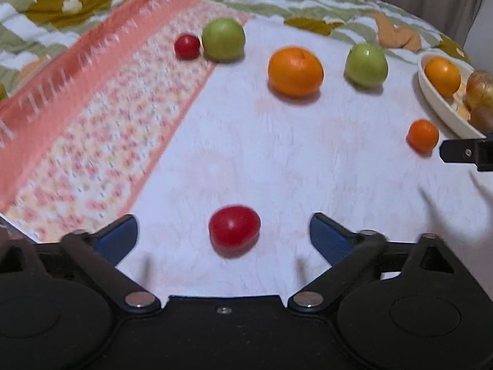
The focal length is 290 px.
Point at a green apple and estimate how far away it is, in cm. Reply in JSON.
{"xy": [222, 35], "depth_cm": 30.7}
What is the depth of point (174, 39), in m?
0.363
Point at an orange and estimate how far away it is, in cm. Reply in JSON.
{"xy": [294, 71], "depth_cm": 27.0}
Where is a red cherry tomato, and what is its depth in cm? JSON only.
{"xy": [188, 44], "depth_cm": 32.0}
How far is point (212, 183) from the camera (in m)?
0.226
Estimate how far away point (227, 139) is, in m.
0.256
